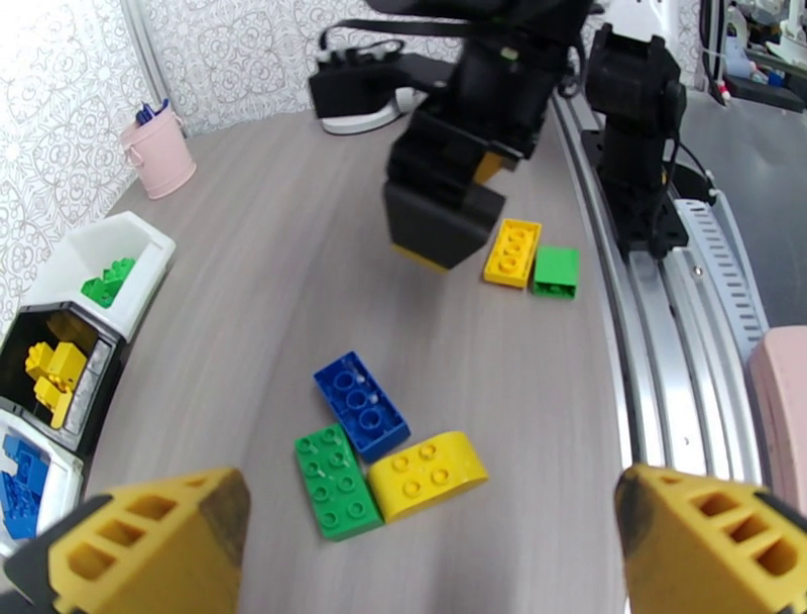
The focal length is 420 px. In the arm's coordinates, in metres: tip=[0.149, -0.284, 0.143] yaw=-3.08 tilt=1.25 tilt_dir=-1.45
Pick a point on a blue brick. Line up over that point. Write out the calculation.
Blue brick: at (368, 416)
Going straight down, the gripper lands at: (468, 562)
Offset right in the image ≈ -0.054 m
Offset up in the image ≈ 0.086 m
Image right, in the arm's axes = (cos(yaw), sin(yaw)) = (cos(-3.08), sin(-3.08)) = (-0.998, -0.062)
Image up, in the arm's axes = (-sin(yaw), cos(yaw)) = (0.062, -0.998)
Move = offset right * image right + offset up * image up = -0.054 * (-0.998, -0.062) + 0.086 * (0.062, -0.998) = (0.059, -0.082) m
Target = tip + move = (0.149, -0.284) + (0.059, -0.082) = (0.208, -0.366) m
Length of the move = sqrt(0.059^2 + (-0.082)^2) = 0.101 m
Lined up before moving (within 0.02 m)? 0.101 >= 0.02, so no
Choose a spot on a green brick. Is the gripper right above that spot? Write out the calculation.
Green brick: at (346, 510)
Going straight down, the gripper lands at: (468, 562)
Offset right in the image ≈ -0.062 m
Offset up in the image ≈ 0.027 m
Image right, in the arm's axes = (cos(yaw), sin(yaw)) = (cos(-3.08), sin(-3.08)) = (-0.998, -0.062)
Image up, in the arm's axes = (-sin(yaw), cos(yaw)) = (0.062, -0.998)
Move = offset right * image right + offset up * image up = -0.062 * (-0.998, -0.062) + 0.027 * (0.062, -0.998) = (0.064, -0.023) m
Target = tip + move = (0.149, -0.284) + (0.064, -0.023) = (0.213, -0.307) m
Length of the move = sqrt(0.064^2 + (-0.023)^2) = 0.068 m
Lined up (within 0.02 m)? 0.068 >= 0.02, so no
